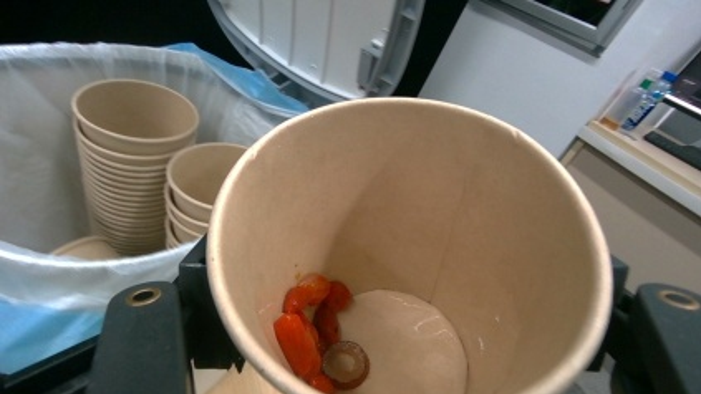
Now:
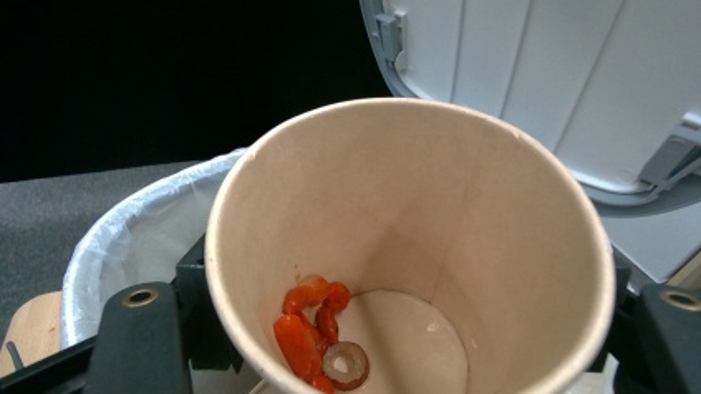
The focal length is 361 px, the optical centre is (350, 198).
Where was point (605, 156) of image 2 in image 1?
[347, 73]
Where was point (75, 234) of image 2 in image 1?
out of view
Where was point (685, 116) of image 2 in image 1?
[372, 40]
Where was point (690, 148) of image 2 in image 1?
[371, 58]
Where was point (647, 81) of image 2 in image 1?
[355, 16]
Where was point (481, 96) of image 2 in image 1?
[278, 29]
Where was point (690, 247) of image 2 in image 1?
hidden
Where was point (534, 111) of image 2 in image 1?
[308, 40]
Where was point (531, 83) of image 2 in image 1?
[303, 17]
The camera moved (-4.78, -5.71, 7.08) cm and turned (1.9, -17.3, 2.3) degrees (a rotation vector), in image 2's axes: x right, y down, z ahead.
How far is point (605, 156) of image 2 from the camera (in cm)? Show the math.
In image 1: (347, 73)
Lens distortion: small
With the camera's turn undone = (347, 73) rotated by (-1.9, 17.3, -2.3) degrees = (453, 79)
Parallax in x = 453 − 605 = -152 px
Pixels from centre = 453 − 350 = 103 px
Depth = (focal length × move right − pixels from centre × move ahead) / parallax = (361 × (-4.78) − 103 × 7.08) / (-152) = (-1725.58 − 729.24) / (-152) = -2454.82 / (-152) = 16.2 cm
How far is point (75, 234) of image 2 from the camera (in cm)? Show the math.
In image 1: out of view, so can't triangulate
Depth by eye ≈ 110.8 cm
